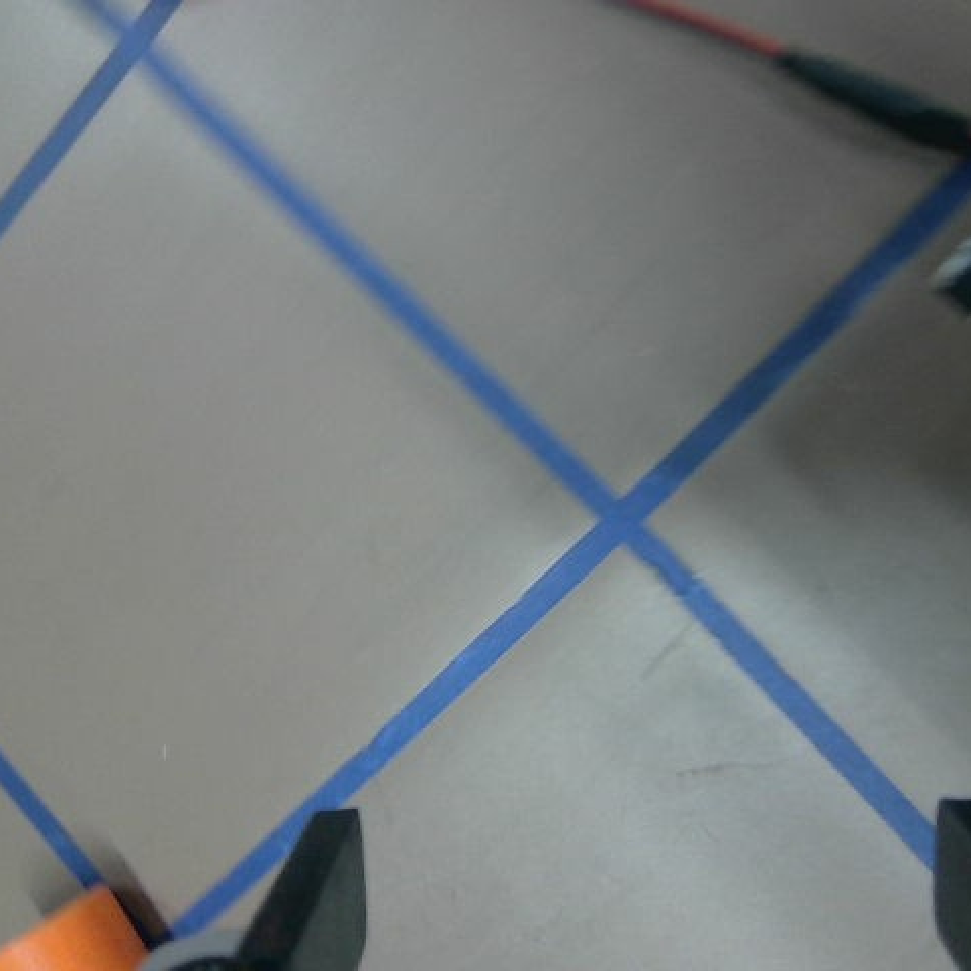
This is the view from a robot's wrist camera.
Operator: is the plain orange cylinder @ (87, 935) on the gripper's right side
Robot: no
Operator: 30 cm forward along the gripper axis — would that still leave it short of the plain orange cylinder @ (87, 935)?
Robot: no
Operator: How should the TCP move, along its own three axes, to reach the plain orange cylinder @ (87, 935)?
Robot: left: 18.8 cm, down: 12.4 cm, forward: 16.5 cm
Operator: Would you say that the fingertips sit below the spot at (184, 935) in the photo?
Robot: no
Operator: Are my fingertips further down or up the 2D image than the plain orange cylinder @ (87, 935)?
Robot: up
